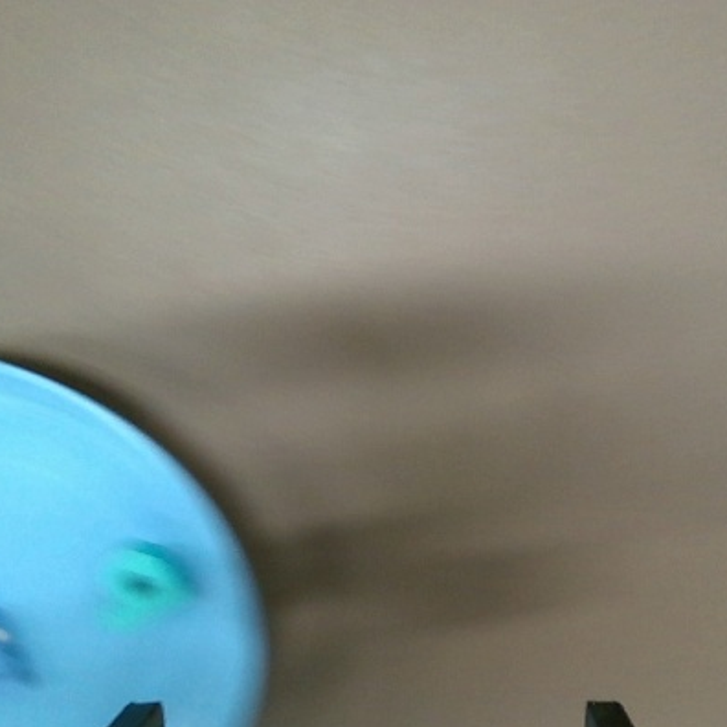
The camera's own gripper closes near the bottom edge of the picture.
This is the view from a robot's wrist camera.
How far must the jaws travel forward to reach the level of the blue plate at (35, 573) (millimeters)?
85
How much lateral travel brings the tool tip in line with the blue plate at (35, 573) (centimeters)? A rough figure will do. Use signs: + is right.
-13
